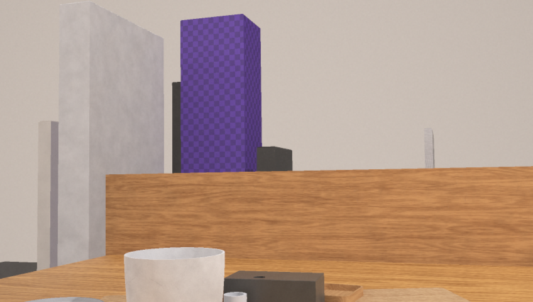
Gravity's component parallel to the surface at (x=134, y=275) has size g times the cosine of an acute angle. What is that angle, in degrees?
around 3°
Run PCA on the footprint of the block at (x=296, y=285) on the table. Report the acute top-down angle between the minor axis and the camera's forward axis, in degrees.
around 15°
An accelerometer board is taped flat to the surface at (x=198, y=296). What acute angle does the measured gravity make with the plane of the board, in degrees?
around 5°
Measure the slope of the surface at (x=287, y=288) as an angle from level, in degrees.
around 90°
